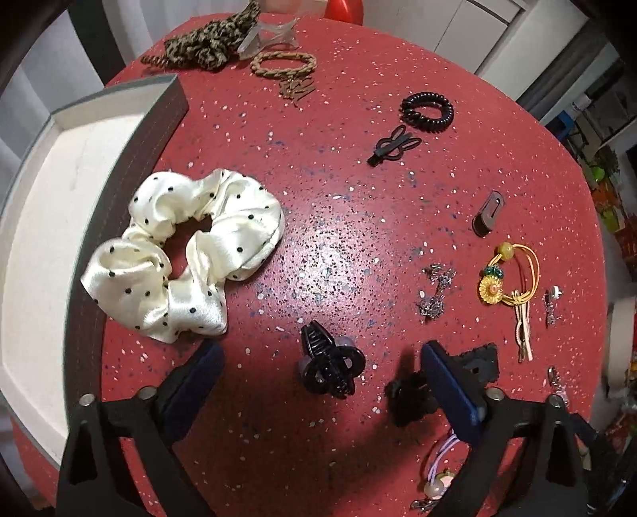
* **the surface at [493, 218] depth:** 146 mm
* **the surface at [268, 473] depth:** 101 mm
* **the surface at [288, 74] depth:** 155 mm
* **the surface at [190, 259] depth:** 99 mm
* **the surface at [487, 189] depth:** 161 mm
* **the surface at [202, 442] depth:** 100 mm
